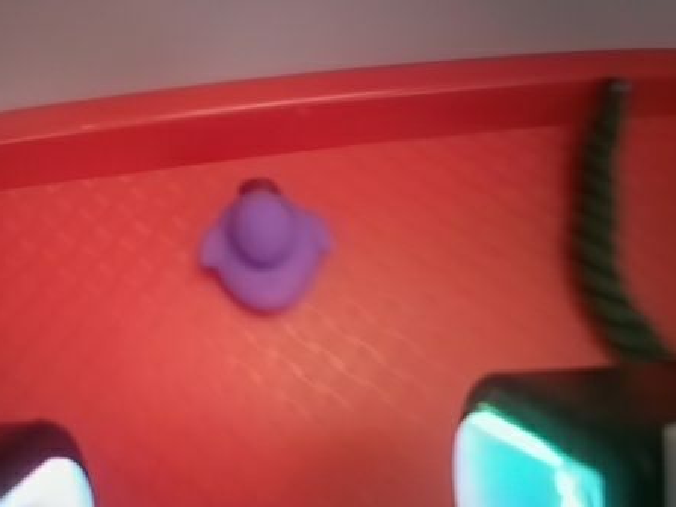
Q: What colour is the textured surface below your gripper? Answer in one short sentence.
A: The textured surface is red.
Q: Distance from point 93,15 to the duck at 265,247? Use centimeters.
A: 7.2 centimetres
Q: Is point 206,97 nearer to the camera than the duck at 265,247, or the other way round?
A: the duck at 265,247
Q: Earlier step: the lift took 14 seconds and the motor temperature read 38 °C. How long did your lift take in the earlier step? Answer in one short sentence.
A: The lift took 14 seconds.
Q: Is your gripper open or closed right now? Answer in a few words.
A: It is open.
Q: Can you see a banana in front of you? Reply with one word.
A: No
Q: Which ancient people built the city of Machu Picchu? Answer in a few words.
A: The Inca
